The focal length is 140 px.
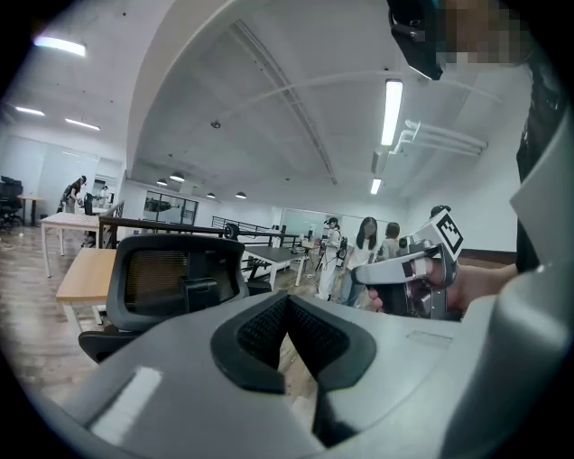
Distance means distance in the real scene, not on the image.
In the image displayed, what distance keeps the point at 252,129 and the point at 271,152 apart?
3.620 feet

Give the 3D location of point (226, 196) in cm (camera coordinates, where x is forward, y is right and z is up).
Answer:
(623.4, -298.7, 163.4)

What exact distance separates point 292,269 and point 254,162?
13.346 ft

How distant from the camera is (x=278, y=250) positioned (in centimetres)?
285.6

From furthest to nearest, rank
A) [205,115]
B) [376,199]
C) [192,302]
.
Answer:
[376,199] > [205,115] > [192,302]

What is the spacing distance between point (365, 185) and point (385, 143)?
3407 mm

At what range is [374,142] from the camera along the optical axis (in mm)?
2459

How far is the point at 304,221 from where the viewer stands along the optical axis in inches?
228.53

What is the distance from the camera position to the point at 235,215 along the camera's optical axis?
6.094 meters

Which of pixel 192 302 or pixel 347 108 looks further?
pixel 347 108

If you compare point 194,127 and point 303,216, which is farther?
point 303,216

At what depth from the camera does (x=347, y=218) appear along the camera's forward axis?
5.261m

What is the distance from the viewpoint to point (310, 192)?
5738 millimetres

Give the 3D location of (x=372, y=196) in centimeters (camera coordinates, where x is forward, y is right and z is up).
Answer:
(478.7, 337.5, 131.5)

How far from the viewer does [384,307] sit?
0.159 meters

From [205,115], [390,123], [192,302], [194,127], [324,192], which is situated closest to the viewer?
[192,302]

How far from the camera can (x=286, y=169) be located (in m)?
4.973

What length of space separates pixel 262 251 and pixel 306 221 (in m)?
3.644

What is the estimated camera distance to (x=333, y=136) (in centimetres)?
267.9

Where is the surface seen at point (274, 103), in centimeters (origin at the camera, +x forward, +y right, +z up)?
(203.7, -23.5, 243.1)

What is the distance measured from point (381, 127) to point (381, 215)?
3508mm

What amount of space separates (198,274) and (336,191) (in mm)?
5852
